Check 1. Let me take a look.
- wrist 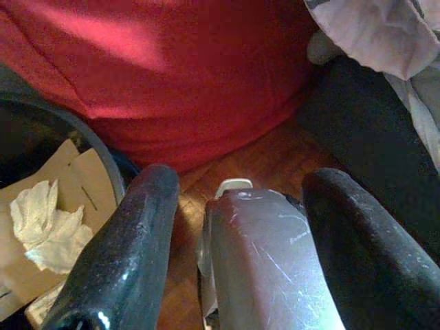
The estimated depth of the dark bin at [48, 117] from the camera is 30.6 cm.
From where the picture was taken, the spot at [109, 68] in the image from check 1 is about 24.4 cm away.
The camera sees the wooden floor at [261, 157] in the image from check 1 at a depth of 57.6 cm.
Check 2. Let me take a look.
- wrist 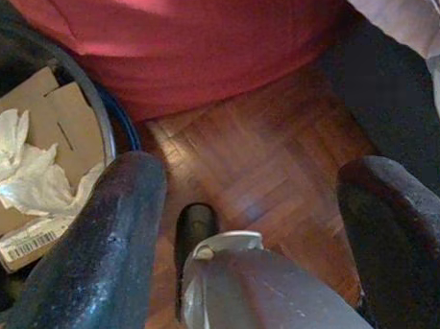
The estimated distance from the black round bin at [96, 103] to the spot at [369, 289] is 33.2 cm.
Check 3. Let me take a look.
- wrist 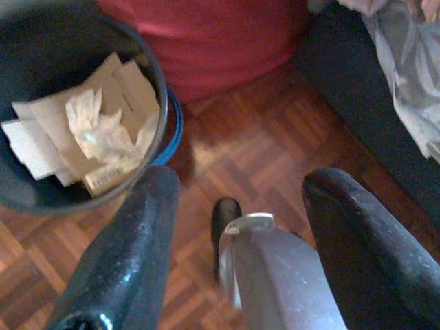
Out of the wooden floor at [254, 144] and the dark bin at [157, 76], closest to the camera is the dark bin.
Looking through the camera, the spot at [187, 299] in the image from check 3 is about 62.7 cm away.
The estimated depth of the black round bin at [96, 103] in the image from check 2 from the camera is 37.0 cm.
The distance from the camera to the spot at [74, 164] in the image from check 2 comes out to 47.0 cm.
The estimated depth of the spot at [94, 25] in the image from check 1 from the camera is 20.4 cm.
